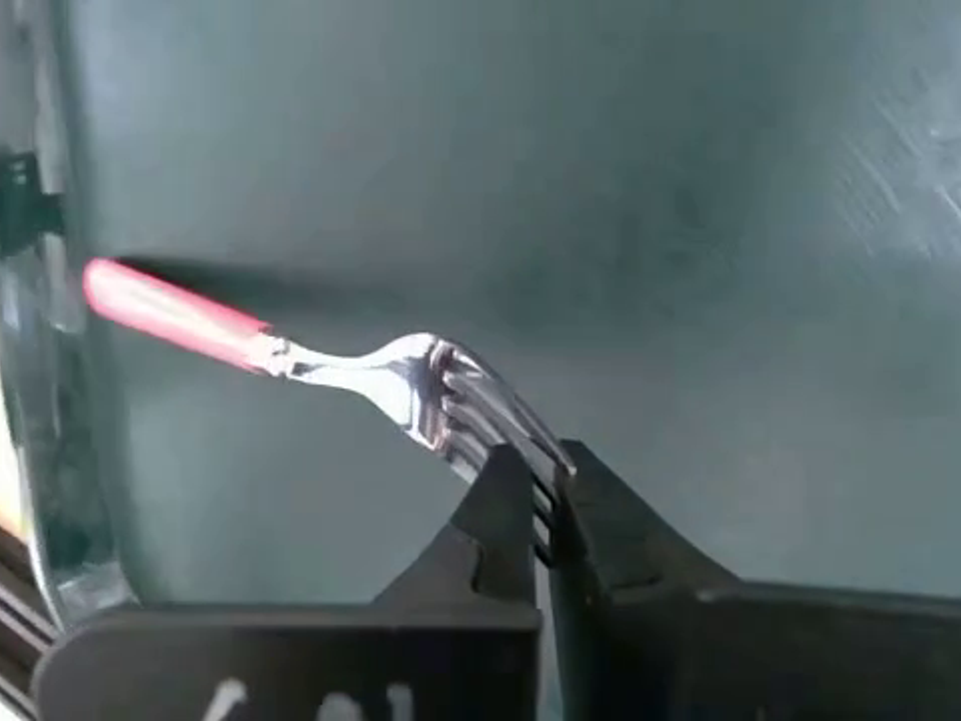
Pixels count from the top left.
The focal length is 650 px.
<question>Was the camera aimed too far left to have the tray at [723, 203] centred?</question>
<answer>Yes.</answer>
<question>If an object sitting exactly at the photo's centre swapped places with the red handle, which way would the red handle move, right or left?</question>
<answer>Right.</answer>
